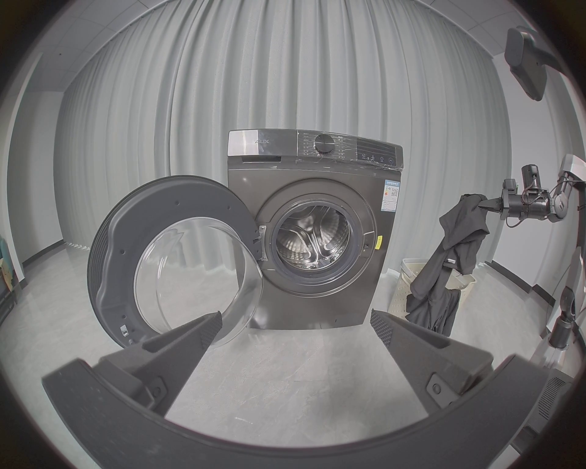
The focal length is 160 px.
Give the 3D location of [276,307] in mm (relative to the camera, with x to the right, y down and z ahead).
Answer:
(-72, 318, 642)

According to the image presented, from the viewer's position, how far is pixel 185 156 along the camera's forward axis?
0.88 metres

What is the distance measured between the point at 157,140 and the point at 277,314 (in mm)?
1365

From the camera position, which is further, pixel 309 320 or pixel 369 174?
pixel 309 320

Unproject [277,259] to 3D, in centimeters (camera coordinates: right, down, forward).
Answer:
(-5.7, 9.4, 57.2)

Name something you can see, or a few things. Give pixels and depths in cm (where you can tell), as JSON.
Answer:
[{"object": "open door", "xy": [170, 262]}, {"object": "basket", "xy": [414, 272]}, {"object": "machine", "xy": [315, 225], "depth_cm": 81.7}]

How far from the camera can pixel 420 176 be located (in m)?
0.92

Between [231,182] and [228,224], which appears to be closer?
[228,224]

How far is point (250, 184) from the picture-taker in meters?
0.47

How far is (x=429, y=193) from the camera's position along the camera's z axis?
0.98 meters

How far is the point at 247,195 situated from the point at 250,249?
0.17 m

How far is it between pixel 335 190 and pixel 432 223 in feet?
3.64

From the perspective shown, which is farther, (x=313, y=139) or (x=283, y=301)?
(x=283, y=301)

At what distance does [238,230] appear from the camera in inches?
16.10

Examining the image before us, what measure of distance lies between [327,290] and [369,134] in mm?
977

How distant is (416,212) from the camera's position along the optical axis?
1.00 metres

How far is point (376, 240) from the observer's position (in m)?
0.56

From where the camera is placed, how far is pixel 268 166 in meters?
0.46
